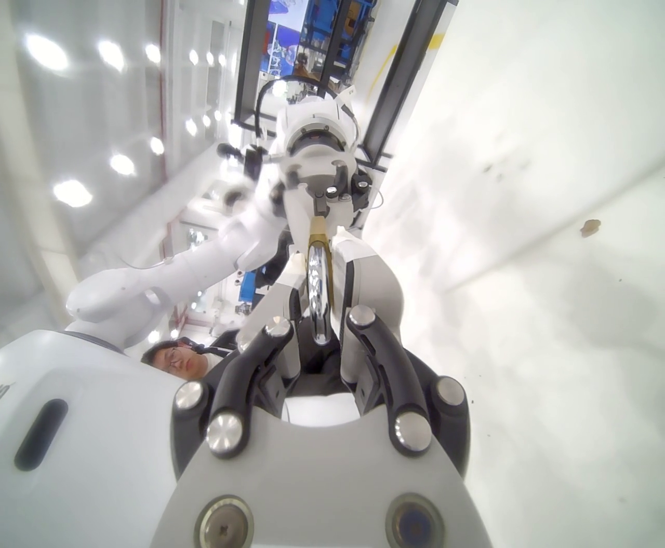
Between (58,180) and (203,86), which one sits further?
(203,86)

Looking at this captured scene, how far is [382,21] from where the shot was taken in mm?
3139

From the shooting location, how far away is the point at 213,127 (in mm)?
4961

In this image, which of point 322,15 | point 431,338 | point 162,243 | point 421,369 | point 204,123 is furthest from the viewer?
point 204,123

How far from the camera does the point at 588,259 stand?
0.547 ft

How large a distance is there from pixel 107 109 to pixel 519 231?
185.48 inches

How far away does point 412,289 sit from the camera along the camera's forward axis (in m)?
0.37

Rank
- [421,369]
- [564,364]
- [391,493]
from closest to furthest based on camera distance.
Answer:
[391,493], [421,369], [564,364]

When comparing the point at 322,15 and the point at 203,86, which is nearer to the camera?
the point at 322,15

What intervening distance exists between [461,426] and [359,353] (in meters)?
0.04

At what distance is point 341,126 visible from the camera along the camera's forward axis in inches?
10.91

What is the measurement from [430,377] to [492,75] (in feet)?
1.25

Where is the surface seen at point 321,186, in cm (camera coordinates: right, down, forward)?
(-0.7, -6.8, 21.6)

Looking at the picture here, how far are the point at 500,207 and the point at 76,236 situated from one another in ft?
15.01

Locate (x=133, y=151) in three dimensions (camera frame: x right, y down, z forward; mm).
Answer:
(-2990, -1747, 3662)

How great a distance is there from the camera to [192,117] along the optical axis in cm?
447.0

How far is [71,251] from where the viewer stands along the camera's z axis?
294.1 cm

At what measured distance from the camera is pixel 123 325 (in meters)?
0.38

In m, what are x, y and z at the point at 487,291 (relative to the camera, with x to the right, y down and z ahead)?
(0.159, 0.026, 0.246)

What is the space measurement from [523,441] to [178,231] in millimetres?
5444

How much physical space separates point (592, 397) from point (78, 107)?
4541 millimetres

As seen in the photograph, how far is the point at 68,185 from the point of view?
286.3cm

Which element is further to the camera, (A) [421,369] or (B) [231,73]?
(B) [231,73]
